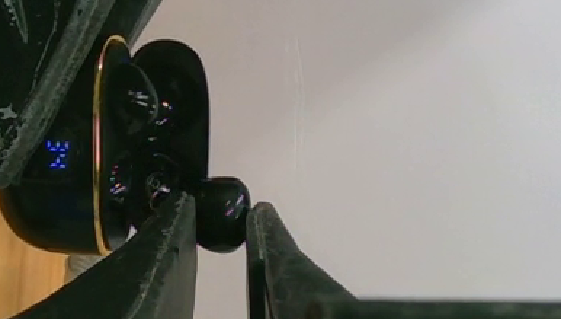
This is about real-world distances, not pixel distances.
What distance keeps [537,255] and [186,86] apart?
0.502m

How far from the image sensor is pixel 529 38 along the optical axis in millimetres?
610

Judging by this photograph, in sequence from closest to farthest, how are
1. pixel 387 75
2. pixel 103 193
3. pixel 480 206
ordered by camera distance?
pixel 103 193
pixel 480 206
pixel 387 75

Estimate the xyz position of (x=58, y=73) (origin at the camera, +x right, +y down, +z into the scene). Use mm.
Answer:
(-47, -18, 129)

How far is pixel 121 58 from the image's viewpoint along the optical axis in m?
0.147

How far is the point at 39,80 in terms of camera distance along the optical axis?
0.129 metres

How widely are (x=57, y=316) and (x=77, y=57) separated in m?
0.068

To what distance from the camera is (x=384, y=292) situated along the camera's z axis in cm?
61.2

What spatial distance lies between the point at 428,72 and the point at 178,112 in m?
0.509

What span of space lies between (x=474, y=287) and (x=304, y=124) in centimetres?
22.9

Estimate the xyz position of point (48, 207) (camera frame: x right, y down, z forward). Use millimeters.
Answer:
(-54, 11, 142)

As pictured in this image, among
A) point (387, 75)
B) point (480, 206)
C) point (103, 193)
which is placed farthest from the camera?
point (387, 75)

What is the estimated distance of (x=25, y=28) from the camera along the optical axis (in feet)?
0.419

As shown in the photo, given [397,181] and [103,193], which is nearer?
[103,193]

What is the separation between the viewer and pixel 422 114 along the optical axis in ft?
2.060

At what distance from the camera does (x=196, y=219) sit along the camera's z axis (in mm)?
143

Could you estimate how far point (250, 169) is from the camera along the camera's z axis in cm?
66.9

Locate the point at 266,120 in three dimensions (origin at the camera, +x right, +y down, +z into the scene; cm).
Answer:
(-1.6, -4.3, 67.3)

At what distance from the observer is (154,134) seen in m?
0.156

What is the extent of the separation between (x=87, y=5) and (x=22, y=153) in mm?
37

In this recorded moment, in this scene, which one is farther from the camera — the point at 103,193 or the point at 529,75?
the point at 529,75

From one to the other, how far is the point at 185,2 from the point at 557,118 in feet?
1.377
